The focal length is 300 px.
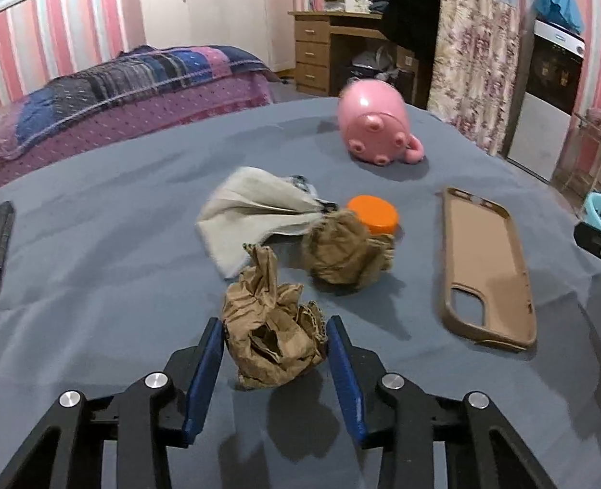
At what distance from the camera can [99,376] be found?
0.399ft

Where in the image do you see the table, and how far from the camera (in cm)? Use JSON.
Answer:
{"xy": [81, 244], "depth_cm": 19.0}

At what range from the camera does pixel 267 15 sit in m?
2.234

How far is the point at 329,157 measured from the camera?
0.289m

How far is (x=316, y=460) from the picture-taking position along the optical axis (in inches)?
4.08

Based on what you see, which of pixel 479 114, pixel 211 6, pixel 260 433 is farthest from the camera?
pixel 211 6

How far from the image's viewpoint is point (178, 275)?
0.176 metres

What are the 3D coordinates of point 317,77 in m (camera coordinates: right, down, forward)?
(0.165, -1.346, 2.137)

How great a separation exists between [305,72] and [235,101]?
4.648ft

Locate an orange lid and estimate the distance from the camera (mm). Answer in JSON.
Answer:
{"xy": [375, 216], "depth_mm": 208}

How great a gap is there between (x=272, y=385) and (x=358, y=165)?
230 mm

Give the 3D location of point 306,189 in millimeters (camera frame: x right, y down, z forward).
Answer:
(4, -39, 209)

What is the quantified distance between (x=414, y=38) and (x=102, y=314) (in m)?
1.829

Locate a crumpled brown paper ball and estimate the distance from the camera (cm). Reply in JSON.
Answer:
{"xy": [274, 336], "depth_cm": 10.6}

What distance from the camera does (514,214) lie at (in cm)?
23.9

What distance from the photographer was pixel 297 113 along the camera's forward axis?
0.362m

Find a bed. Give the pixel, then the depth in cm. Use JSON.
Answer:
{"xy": [81, 100], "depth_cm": 71.1}

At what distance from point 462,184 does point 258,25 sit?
2876mm

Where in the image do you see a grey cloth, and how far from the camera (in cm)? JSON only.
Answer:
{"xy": [249, 211], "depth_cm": 19.8}

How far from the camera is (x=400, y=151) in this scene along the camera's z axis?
0.894 feet

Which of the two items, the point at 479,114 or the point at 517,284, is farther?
the point at 479,114

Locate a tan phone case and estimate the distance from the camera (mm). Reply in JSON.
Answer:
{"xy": [485, 269], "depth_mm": 184}

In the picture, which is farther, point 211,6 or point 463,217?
point 211,6
